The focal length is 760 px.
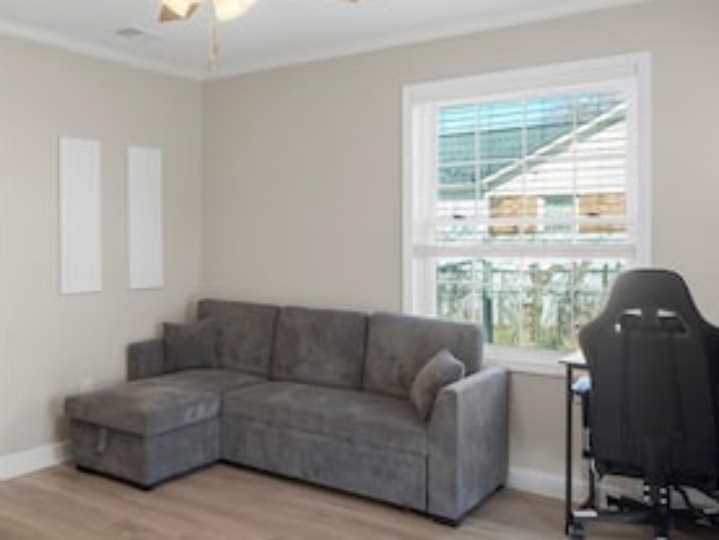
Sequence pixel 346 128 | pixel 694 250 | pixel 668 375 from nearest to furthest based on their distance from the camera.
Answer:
pixel 668 375 < pixel 694 250 < pixel 346 128

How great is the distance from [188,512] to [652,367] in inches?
86.9

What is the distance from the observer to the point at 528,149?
179 inches

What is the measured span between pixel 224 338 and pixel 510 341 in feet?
5.87

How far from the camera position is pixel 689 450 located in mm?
3516

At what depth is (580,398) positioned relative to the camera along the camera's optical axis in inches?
159

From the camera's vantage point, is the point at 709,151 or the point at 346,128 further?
the point at 346,128

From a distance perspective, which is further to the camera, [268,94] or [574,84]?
[268,94]

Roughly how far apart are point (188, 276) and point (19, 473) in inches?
73.8

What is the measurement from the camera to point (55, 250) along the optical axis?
437 cm

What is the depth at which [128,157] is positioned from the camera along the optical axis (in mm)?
4886

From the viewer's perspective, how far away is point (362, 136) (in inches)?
193

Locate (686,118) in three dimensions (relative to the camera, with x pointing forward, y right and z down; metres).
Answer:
(4.12, 1.52, -0.75)

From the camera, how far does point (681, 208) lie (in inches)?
163

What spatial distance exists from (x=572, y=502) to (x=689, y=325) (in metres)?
1.20

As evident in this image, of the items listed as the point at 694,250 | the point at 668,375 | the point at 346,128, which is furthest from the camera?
the point at 346,128

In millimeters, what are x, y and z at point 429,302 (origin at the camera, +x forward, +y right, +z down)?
(4815, 374, 188)

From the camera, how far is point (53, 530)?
3.43 meters

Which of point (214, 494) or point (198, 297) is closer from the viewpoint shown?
point (214, 494)

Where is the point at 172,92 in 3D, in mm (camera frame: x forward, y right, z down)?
(5263, -1348, -1280)

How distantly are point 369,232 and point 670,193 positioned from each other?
5.30ft

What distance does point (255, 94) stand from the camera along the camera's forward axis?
5287 millimetres

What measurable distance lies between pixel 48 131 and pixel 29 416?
5.63 ft
